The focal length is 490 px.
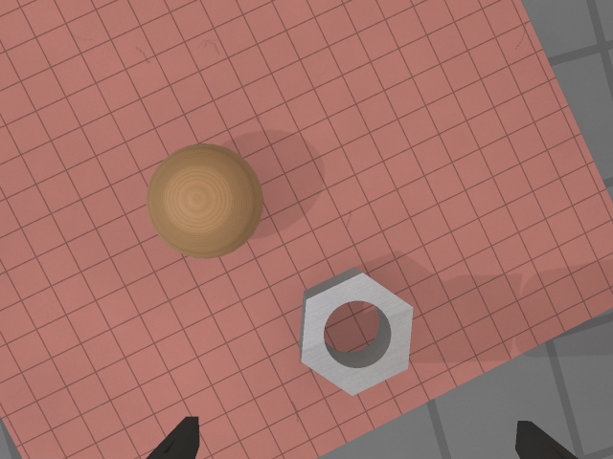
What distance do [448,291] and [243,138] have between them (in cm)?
10.2

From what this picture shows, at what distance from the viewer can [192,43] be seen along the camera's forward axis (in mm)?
188

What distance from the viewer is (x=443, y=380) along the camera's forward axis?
197 mm

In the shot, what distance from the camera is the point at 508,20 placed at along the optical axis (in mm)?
195

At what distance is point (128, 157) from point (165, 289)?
0.173 ft

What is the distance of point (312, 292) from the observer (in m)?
0.181

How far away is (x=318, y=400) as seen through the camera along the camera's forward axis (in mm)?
194

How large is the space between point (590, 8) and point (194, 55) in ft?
0.524

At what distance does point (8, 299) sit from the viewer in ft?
0.612

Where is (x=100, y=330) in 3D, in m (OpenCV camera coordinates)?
(-0.080, 0.039, 0.189)

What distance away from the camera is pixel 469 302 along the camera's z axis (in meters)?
0.197

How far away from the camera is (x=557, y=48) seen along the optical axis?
197mm

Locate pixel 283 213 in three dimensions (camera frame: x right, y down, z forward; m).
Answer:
(-0.009, -0.006, 0.192)

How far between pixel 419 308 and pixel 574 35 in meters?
0.127
